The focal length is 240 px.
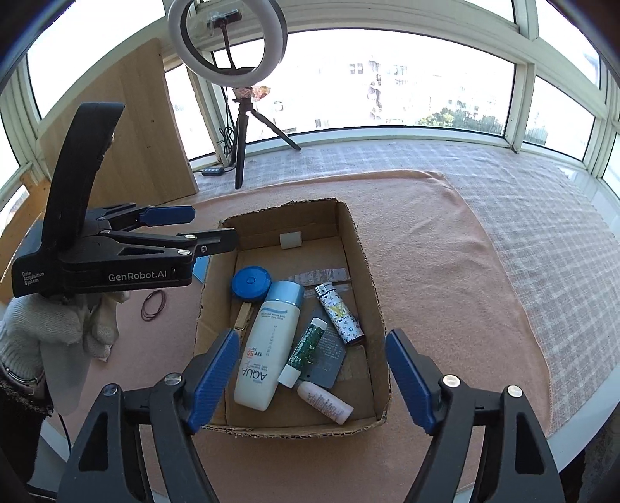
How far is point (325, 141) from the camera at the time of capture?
0.550 m

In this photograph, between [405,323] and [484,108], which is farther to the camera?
[484,108]

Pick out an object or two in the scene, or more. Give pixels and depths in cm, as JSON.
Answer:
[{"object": "brown cardboard box", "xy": [364, 279], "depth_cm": 23.8}]

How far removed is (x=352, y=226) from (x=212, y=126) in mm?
449

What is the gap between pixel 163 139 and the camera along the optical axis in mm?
398

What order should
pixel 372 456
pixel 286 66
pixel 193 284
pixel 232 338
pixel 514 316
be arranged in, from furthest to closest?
pixel 286 66, pixel 193 284, pixel 514 316, pixel 372 456, pixel 232 338

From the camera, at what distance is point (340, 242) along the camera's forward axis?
330mm

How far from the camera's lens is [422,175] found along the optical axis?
1.363 ft

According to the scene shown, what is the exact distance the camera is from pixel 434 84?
1.427 ft

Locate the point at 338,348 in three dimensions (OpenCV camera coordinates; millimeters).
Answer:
(29, 83, 237)

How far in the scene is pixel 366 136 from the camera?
54.1 centimetres

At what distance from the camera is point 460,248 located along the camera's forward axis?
0.302m

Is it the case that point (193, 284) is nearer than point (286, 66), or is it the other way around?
point (193, 284)

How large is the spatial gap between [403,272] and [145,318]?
0.384 m

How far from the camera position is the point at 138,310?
31.4 centimetres

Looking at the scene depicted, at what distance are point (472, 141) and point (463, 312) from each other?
591 millimetres

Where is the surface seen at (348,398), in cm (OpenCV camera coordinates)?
(3.6, 12.8, 20.8)

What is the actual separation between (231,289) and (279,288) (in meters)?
0.077
